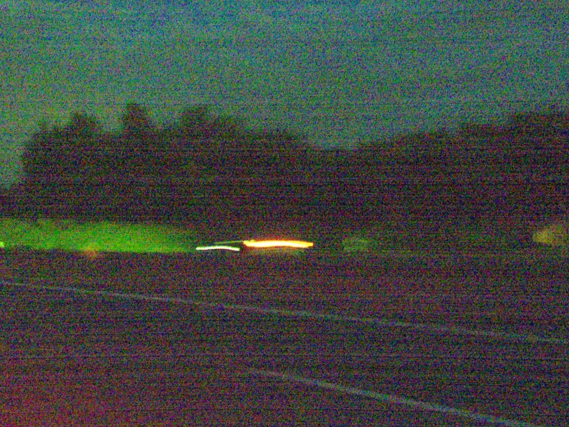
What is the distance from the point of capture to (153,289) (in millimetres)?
14578

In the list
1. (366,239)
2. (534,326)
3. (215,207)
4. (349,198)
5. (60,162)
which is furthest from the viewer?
(60,162)

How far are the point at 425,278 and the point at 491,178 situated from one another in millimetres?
25810

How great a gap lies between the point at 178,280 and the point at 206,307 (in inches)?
134

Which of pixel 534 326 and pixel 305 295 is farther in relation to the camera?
pixel 305 295

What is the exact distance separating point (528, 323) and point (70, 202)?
202 ft

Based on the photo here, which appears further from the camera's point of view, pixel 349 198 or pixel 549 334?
pixel 349 198

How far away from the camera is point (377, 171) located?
4042 cm

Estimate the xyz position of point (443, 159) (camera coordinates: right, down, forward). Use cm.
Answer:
(1023, -337, 3605)

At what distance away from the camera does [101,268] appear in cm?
1656

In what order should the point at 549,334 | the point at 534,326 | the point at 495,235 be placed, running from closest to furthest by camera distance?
the point at 549,334
the point at 534,326
the point at 495,235

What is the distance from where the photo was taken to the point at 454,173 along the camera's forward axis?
109 feet

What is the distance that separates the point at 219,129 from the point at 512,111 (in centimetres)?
4095

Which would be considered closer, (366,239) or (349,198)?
(366,239)

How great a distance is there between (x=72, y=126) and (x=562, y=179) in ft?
161

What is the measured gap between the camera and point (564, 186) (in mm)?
33024

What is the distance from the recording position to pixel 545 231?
100ft

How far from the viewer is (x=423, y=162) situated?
1453 inches

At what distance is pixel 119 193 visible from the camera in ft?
181

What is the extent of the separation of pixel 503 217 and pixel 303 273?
25.2m

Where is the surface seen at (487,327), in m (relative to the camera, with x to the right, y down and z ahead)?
(3.01, 1.64, 8.26)

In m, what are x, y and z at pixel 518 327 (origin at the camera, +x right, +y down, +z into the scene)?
(3.44, 1.64, 8.23)

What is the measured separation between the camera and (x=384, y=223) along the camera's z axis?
37.8 meters
